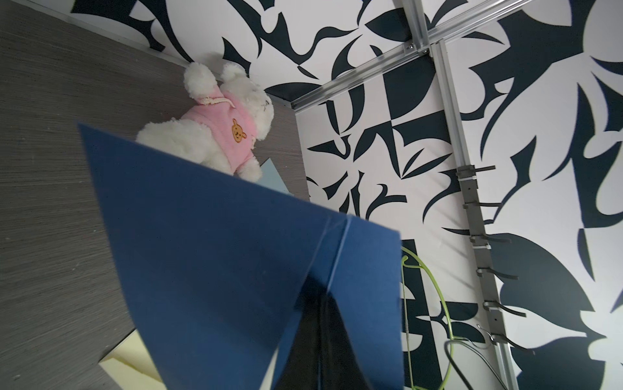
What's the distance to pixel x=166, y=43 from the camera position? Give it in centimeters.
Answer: 40.8 centimeters
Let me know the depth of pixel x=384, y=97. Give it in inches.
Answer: 25.2 inches
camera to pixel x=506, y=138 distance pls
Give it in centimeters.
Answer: 50.6 centimeters
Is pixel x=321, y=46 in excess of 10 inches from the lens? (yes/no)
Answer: Yes
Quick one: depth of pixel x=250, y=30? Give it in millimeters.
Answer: 431 millimeters
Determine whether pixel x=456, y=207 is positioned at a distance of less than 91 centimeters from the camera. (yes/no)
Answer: Yes
